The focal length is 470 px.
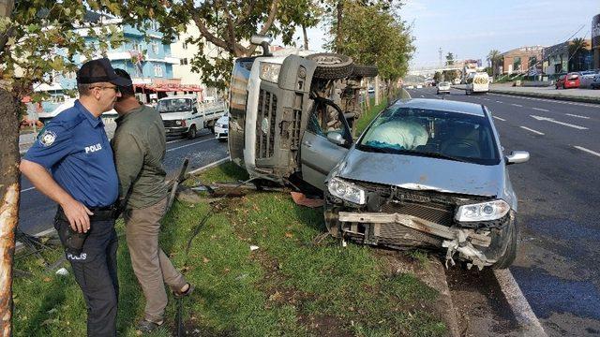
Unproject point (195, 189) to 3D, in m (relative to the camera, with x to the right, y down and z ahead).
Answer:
(-1.71, 0.35, 7.71)

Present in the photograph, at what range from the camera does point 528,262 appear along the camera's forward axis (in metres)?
5.05

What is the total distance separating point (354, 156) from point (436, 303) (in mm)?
1909

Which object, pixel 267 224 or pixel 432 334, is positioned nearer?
pixel 432 334

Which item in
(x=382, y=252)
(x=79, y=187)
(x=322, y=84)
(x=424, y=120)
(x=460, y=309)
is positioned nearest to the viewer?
(x=79, y=187)

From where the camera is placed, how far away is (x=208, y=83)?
10344 mm

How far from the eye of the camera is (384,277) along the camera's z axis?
4.31 meters

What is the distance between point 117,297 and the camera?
293cm

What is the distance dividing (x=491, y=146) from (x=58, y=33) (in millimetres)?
4398

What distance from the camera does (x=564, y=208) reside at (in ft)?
22.7

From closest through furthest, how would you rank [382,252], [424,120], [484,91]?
1. [382,252]
2. [424,120]
3. [484,91]

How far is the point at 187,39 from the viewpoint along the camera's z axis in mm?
9789

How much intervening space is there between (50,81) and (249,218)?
11.4 feet

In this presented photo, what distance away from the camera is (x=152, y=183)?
3.40 meters

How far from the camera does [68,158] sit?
263cm

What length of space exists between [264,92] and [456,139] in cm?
285

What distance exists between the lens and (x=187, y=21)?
29.9 feet

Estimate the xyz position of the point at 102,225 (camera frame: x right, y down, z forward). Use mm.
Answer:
(-1173, 337, 2795)

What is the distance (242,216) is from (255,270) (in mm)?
1999

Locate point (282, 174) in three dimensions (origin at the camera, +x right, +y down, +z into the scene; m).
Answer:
(-0.26, 0.09, 7.05)

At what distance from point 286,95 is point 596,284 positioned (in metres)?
4.24

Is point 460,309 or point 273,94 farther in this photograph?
point 273,94

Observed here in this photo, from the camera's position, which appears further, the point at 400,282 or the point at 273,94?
the point at 273,94
